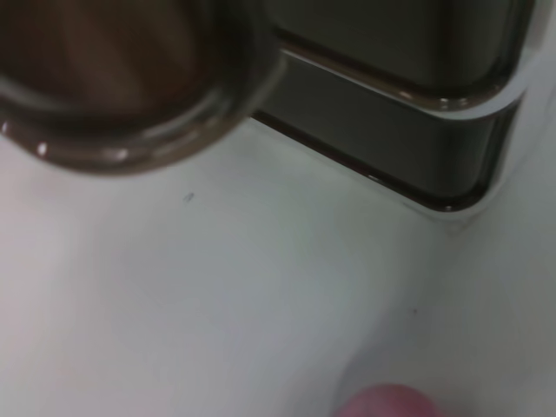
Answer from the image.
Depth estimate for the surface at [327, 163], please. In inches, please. Approx. 10.3 in
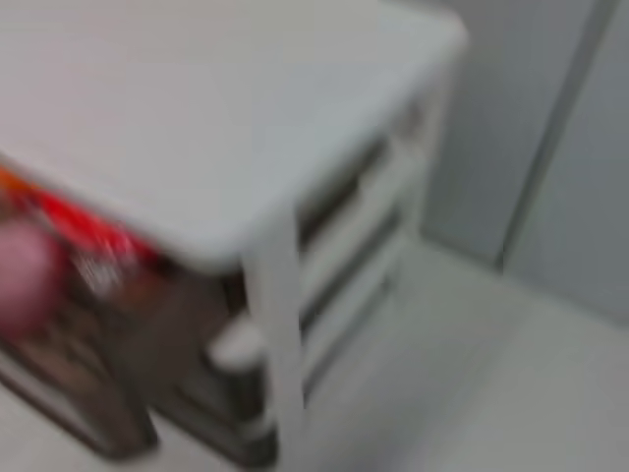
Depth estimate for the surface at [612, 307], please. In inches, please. Approx. 21.6 in
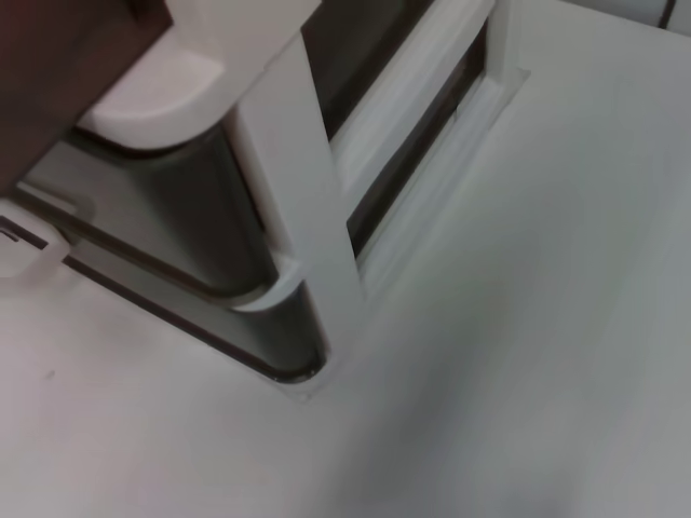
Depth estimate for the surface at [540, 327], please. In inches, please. Approx. 12.7 in
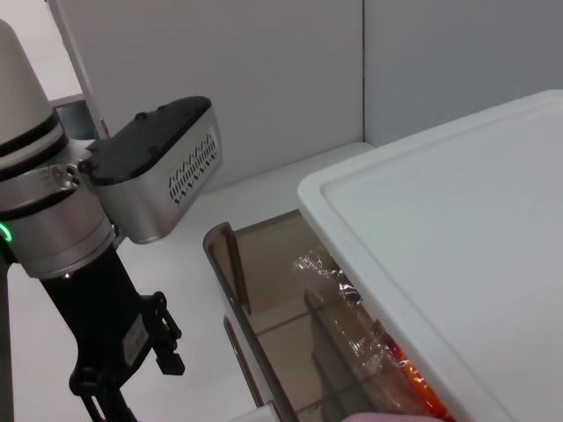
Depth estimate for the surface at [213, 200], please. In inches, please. Approx. 29.5 in
